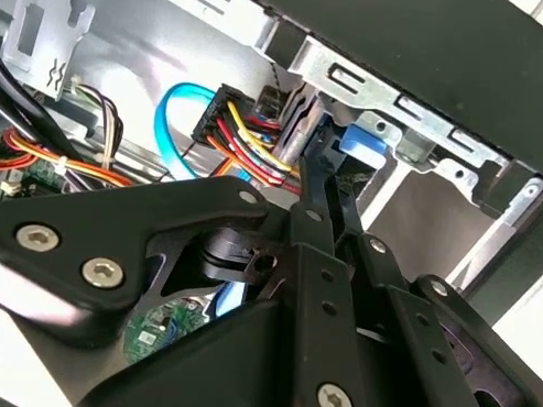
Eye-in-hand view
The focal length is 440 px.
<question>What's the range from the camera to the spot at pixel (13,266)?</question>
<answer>6.6 cm.</answer>
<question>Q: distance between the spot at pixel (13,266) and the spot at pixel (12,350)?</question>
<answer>1.5 cm.</answer>
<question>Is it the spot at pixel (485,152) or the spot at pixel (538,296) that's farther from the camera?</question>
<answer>The spot at pixel (538,296).</answer>
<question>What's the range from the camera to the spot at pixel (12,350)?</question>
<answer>7.0 cm.</answer>
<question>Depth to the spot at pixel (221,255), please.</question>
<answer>11.3 cm.</answer>
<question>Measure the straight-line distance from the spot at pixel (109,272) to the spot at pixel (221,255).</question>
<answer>4.3 cm.</answer>
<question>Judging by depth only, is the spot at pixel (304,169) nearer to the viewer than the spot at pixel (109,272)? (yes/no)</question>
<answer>No.</answer>
